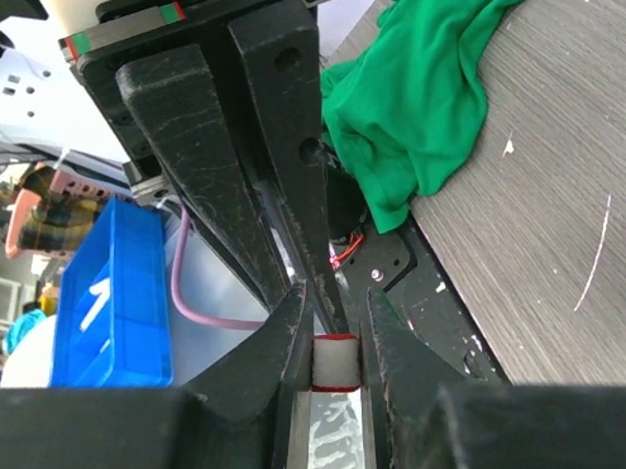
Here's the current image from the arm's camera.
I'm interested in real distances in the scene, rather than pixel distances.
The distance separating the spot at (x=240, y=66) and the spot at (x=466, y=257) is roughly 31.0cm.
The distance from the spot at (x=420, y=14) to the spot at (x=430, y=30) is 2.2cm.
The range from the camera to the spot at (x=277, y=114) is 15.8cm.
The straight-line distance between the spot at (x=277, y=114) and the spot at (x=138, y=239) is 72.8cm.
